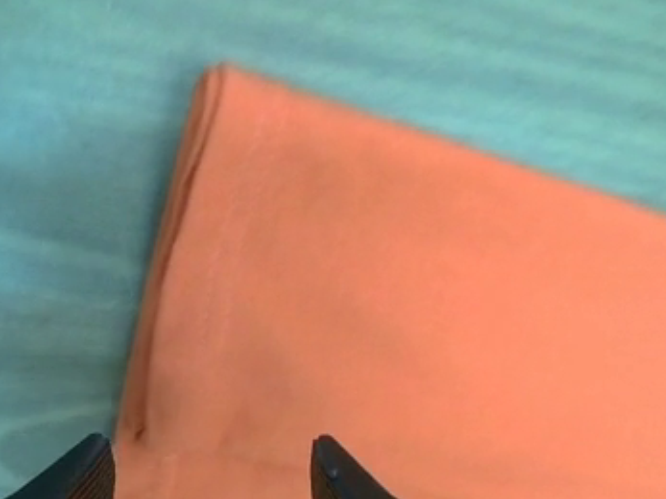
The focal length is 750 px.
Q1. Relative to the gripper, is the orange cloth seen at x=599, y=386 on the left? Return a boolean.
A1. false

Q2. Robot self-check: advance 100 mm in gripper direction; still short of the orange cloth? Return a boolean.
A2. false

